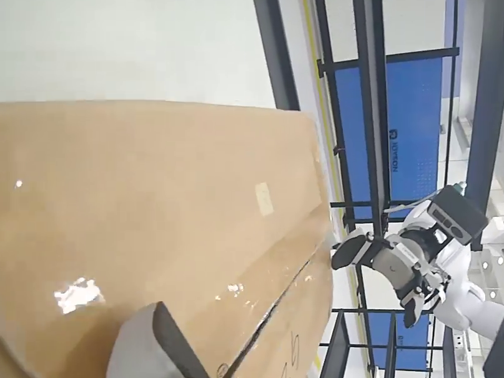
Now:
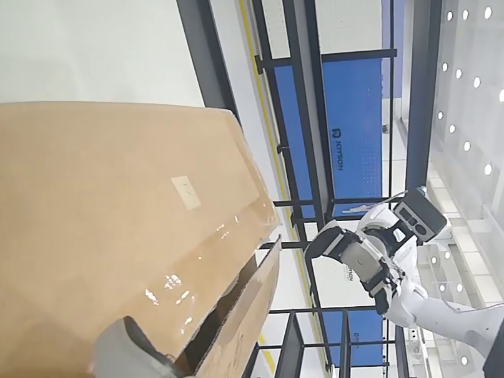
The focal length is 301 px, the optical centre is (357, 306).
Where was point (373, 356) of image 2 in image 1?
[416, 361]
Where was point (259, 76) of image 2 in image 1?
[320, 79]
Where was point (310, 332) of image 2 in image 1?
[355, 332]
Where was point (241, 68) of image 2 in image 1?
[304, 72]
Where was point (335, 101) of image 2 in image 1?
[392, 102]
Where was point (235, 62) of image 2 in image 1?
[299, 66]
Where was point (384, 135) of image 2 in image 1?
[441, 135]
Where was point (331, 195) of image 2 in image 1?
[388, 197]
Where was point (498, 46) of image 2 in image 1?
out of view
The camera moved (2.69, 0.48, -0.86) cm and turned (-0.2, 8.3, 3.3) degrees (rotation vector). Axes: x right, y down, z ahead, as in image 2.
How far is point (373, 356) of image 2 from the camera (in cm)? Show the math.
In image 1: (416, 361)
Lens distortion: small
Corrected for the turn = (416, 361) rotated by (0.2, -8.3, -3.3) degrees = (375, 357)
Shift in x = 375 - 373 = 2 px, too small to triangulate
Estimated depth ≈ 361.0 cm
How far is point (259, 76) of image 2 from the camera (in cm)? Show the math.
In image 1: (320, 79)
Lens distortion: too large to triangulate
Estimated depth ≈ 227.3 cm
